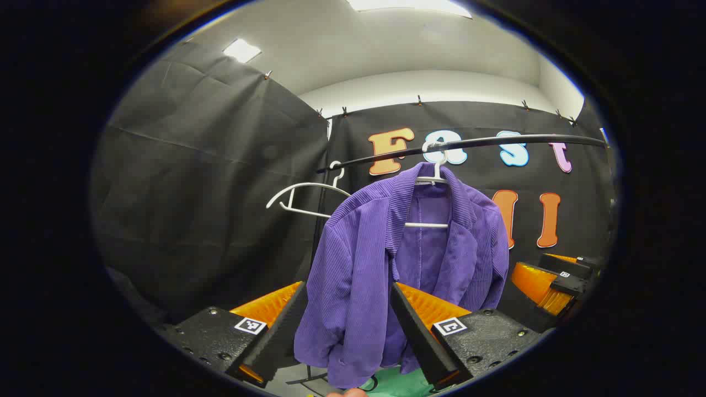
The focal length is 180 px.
quick check: the purple corduroy jacket seen at 375,259 or the spot at 428,301 closer to cam?
the spot at 428,301
Depth-wise, how much farther is the spot at 343,123 than the black rail seen at 496,141? (Unit: cm)
95.6 centimetres
In this picture, how far from the camera is the spot at 265,250? (Unit: cm)
70.7 centimetres
What is the depth value of the spot at 354,307? (Unit: cm)
22.1 centimetres
Estimate the distance that separates the black rail seen at 496,141 and the purple corduroy jacket seen at 375,259. (Unit: cm)
32.5 centimetres
For my depth test, please say which of the spot at 362,212 and the spot at 378,272 is the farther object.
the spot at 362,212
Checking: how far is the spot at 265,250 from the spot at 428,301? (Unit: cm)
77.7 centimetres
